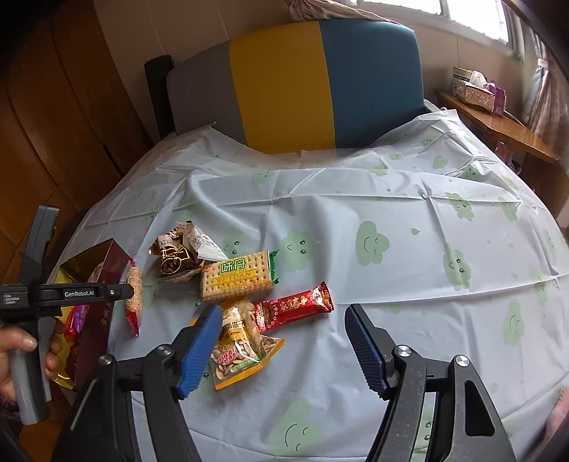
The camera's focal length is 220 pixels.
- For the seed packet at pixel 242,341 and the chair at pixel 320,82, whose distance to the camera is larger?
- Depth comparison of the seed packet at pixel 242,341 and the chair at pixel 320,82: the farther is the chair.
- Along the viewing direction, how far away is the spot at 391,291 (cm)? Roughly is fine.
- The distance from the camera to the spot at 391,291 is 22 centimetres.
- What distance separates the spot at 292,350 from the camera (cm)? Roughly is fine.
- The image puts the spot at 292,350 at a depth of 20 centimetres.
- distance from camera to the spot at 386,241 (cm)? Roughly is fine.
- The camera sees the spot at 386,241 at a depth of 26 centimetres.
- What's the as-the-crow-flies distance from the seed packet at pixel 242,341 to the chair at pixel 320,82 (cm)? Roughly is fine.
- The real-world distance between the seed packet at pixel 242,341 and the chair at pixel 320,82 is approximately 83 centimetres.
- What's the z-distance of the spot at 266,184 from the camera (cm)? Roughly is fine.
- In camera coordinates, the spot at 266,184 has a depth of 37 centimetres.
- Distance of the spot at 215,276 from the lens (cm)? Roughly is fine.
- The distance from the camera to the spot at 215,276 is 25 centimetres.
